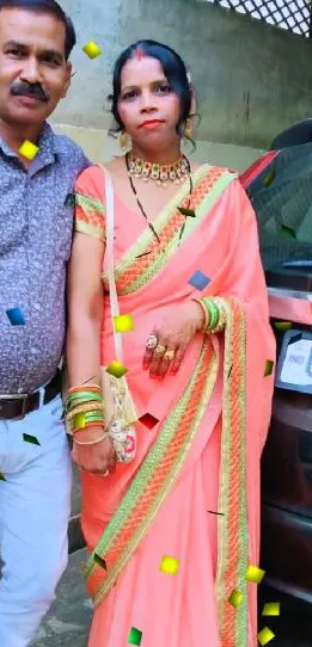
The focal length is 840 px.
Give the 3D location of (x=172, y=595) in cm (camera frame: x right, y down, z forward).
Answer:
(4, 71, 215)

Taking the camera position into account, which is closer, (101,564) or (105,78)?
(101,564)

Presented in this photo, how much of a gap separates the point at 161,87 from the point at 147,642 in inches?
56.6

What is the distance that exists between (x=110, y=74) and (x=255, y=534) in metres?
2.76

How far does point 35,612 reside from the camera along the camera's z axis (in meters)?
2.29

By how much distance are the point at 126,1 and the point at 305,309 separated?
8.81 ft

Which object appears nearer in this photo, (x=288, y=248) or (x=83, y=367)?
(x=83, y=367)

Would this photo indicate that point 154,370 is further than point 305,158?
No

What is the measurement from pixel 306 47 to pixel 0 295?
186 inches

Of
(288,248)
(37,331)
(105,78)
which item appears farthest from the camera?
(105,78)

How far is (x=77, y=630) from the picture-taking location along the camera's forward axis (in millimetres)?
2893

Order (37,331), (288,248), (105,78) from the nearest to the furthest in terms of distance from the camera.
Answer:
1. (37,331)
2. (288,248)
3. (105,78)

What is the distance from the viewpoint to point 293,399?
2.30m

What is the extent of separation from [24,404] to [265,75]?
13.7ft

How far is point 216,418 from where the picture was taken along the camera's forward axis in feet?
7.30

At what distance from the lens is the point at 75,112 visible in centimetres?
411

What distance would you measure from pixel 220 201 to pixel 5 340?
2.26ft

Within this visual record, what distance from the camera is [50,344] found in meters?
2.09

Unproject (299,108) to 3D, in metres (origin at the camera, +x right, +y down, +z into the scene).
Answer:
(1.03, -1.54, 6.12)

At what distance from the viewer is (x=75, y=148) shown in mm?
2312

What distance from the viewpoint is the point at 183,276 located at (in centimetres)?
216

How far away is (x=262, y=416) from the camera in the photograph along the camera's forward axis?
7.38 feet

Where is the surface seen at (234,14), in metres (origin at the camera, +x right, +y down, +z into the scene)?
(0.48, -1.89, 5.28)
